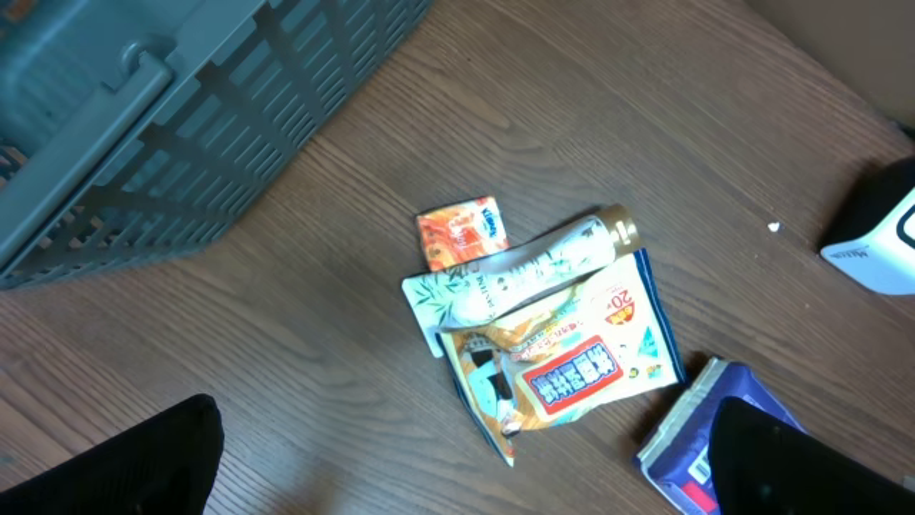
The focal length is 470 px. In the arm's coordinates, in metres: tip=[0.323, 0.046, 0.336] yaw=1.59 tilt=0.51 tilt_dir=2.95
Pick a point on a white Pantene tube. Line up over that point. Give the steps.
White Pantene tube: at (462, 295)
Spot straight below the gripper: (416, 309)
Error right in the image ≈ 0.040 m
Error up in the image ≈ 0.013 m
Image right, in the arm's axes = (cos(yaw), sin(yaw)) = (cos(1.59), sin(1.59)) = (-0.019, 1.000)
Image up, in the arm's axes = (-sin(yaw), cos(yaw)) = (-1.000, -0.019)
Move = error right * image right + error up * image up = 0.040 * (-0.019, 1.000) + 0.013 * (-1.000, -0.019) = (-0.014, 0.040) m
New position = tip + move = (0.323, 0.046) + (-0.014, 0.040) = (0.309, 0.086) m
Length of the move = sqrt((-0.014)^2 + 0.040^2) = 0.042 m
Lined up already (within 0.02 m)? 0.042 >= 0.02, so no
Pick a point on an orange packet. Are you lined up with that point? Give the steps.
Orange packet: at (462, 229)
Spot straight below the gripper: (416, 309)
Error right in the image ≈ 0.039 m
Error up in the image ≈ 0.072 m
Image right, in the arm's axes = (cos(yaw), sin(yaw)) = (cos(1.59), sin(1.59)) = (-0.019, 1.000)
Image up, in the arm's axes = (-sin(yaw), cos(yaw)) = (-1.000, -0.019)
Move = error right * image right + error up * image up = 0.039 * (-0.019, 1.000) + 0.072 * (-1.000, -0.019) = (-0.073, 0.038) m
New position = tip + move = (0.323, 0.046) + (-0.073, 0.038) = (0.250, 0.084) m
Length of the move = sqrt((-0.073)^2 + 0.038^2) = 0.082 m
Lined up (within 0.02 m)? 0.082 >= 0.02, so no
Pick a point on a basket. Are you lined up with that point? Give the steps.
Basket: at (145, 155)
Spot straight below the gripper: (416, 309)
Error right in the image ≈ -0.131 m
Error up in the image ≈ 0.085 m
Image right, in the arm's axes = (cos(yaw), sin(yaw)) = (cos(1.59), sin(1.59)) = (-0.019, 1.000)
Image up, in the arm's axes = (-sin(yaw), cos(yaw)) = (-1.000, -0.019)
Move = error right * image right + error up * image up = -0.131 * (-0.019, 1.000) + 0.085 * (-1.000, -0.019) = (-0.083, -0.133) m
New position = tip + move = (0.323, 0.046) + (-0.083, -0.133) = (0.240, -0.087) m
Length of the move = sqrt((-0.083)^2 + (-0.133)^2) = 0.157 m
Lined up (within 0.02 m)? 0.157 >= 0.02, so no
